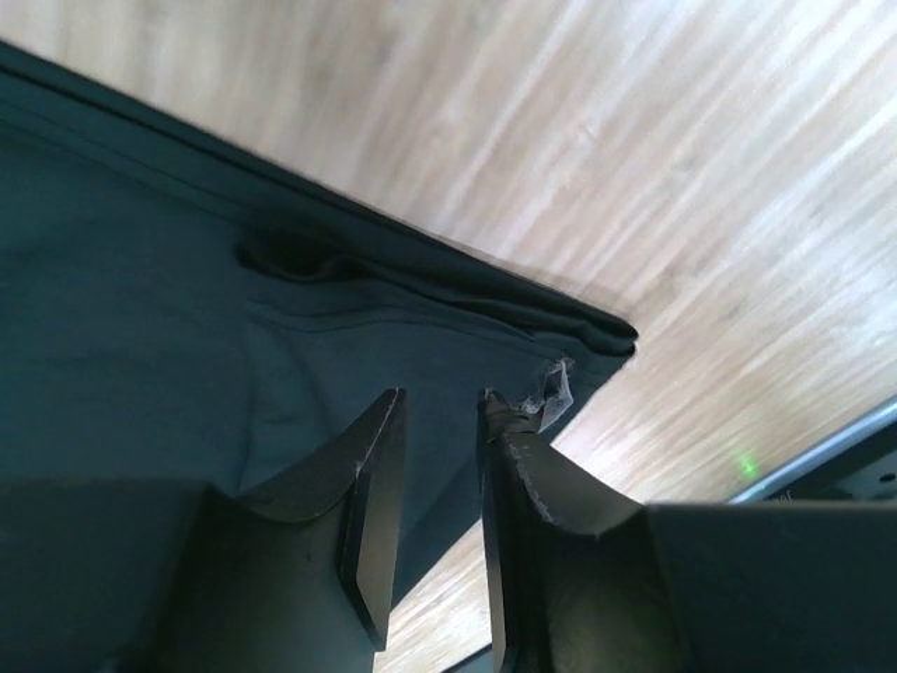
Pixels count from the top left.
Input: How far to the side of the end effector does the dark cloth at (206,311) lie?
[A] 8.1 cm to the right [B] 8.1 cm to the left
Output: [B]
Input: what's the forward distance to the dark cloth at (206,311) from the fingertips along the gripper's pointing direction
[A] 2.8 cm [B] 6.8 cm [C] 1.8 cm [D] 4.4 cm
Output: [D]
